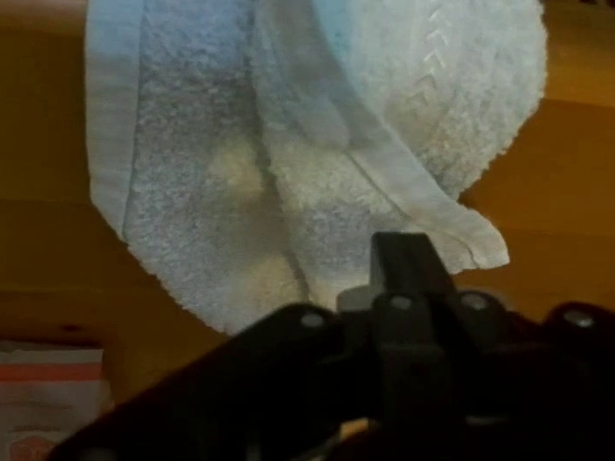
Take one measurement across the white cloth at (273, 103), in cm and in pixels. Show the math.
Actual size ≈ 12.9 cm
Endpoints: (88, 103), (537, 103)
Size in the image = 537 − 88 = 449 px
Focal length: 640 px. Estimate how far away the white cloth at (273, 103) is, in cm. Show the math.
Depth = focal length × actual size / size in the image = 640 × 12.9 / 449 = 18.4 cm
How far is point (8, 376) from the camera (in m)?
0.311
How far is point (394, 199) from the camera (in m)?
0.188
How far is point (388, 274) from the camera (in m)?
0.145
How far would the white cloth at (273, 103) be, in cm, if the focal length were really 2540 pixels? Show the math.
Depth = focal length × actual size / size in the image = 2540 × 12.9 / 449 = 73.0 cm
